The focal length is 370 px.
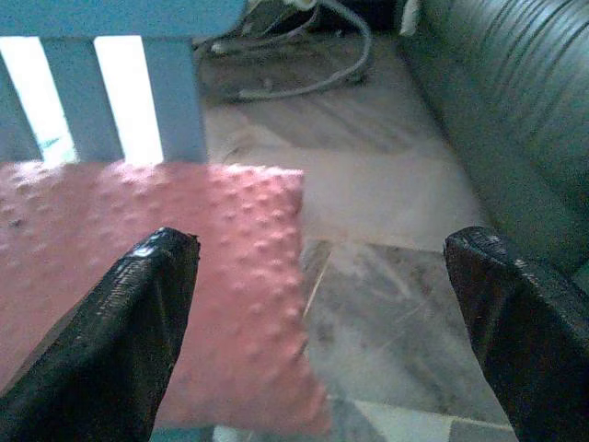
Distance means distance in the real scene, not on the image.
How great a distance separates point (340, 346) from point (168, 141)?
44.2 cm

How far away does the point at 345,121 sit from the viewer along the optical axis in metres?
1.092

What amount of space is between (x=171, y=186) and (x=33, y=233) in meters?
0.108

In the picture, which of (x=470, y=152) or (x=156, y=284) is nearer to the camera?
(x=156, y=284)

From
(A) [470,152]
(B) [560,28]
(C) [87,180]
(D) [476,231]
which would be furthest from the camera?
(A) [470,152]

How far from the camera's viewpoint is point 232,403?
22.6 cm

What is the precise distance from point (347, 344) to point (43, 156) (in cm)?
51.8

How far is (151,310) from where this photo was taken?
0.071 meters

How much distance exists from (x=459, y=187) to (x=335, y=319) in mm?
463

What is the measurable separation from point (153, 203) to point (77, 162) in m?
0.151

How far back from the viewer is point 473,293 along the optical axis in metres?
0.087

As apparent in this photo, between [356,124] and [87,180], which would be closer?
[87,180]

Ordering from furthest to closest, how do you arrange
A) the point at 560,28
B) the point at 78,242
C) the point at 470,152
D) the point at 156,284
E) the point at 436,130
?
the point at 436,130
the point at 470,152
the point at 560,28
the point at 78,242
the point at 156,284

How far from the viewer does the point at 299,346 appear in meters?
0.247

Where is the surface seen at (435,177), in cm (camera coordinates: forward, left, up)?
(91.1, -35.0, 9.8)

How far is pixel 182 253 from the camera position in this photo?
0.286 ft

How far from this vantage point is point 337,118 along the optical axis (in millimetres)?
1100

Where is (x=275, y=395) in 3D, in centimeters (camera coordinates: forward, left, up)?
(23.2, 1.1, -11.1)

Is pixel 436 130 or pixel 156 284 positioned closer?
pixel 156 284

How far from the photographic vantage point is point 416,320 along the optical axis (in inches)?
26.26

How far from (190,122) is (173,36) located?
3.07 inches

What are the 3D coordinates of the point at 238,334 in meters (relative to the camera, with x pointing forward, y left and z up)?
(0.240, 0.035, -0.075)

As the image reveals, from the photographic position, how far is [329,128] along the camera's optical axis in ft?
3.493
